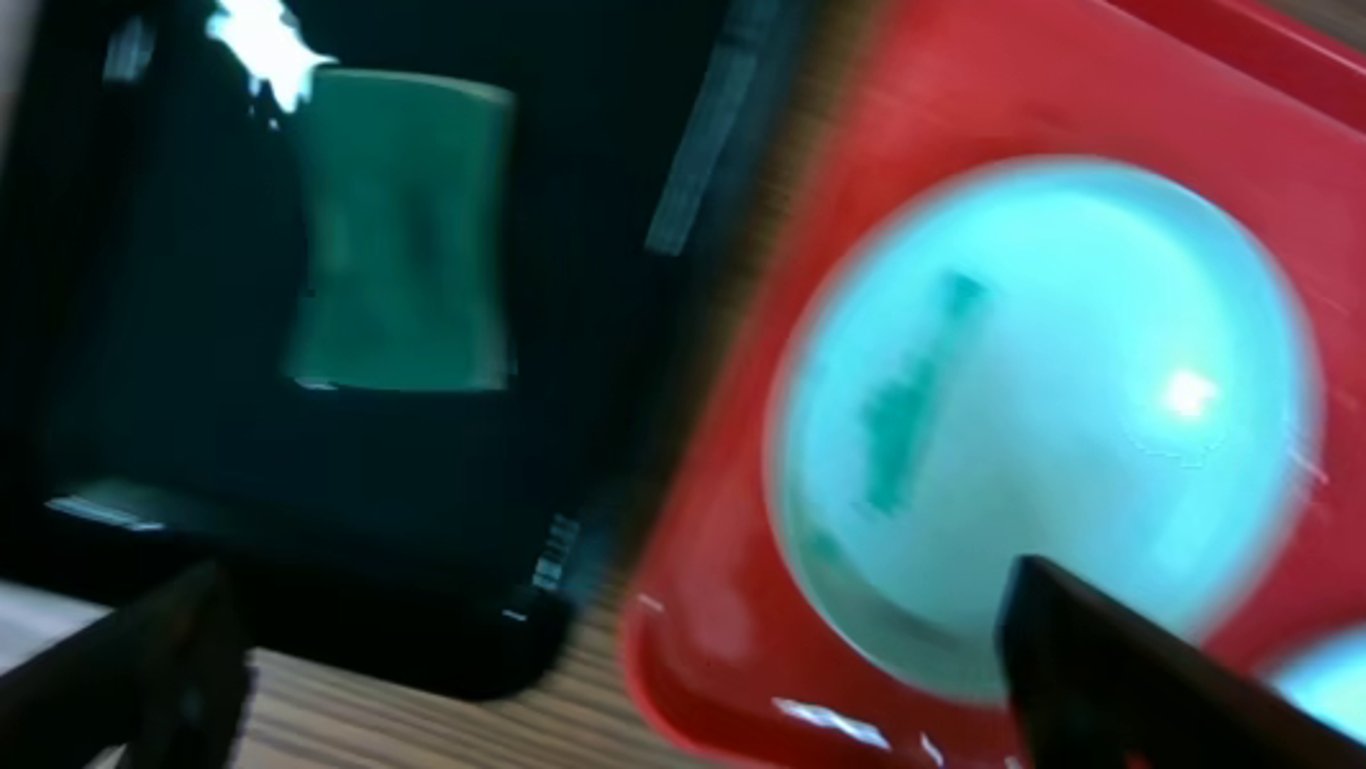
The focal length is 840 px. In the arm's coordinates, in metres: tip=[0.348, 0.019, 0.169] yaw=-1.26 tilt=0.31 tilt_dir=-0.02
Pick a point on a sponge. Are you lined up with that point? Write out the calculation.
Sponge: pixel (403, 231)
Spot straight below the gripper: (567, 323)
Error right in the image ≈ -0.050 m
Error up in the image ≈ 0.030 m
Image right, in the arm's axes = (cos(yaw), sin(yaw)) = (cos(-1.26), sin(-1.26)) = (0.306, -0.952)
Image up, in the arm's axes = (-sin(yaw), cos(yaw)) = (0.952, 0.306)
Move = error right * image right + error up * image up = -0.050 * (0.306, -0.952) + 0.030 * (0.952, 0.306) = (0.013, 0.057) m
New position = tip + move = (0.348, 0.019) + (0.013, 0.057) = (0.361, 0.076) m
Distance to move = sqrt(0.013^2 + 0.057^2) = 0.058 m
Lined up (within 0.02 m)? 0.058 >= 0.02, so no
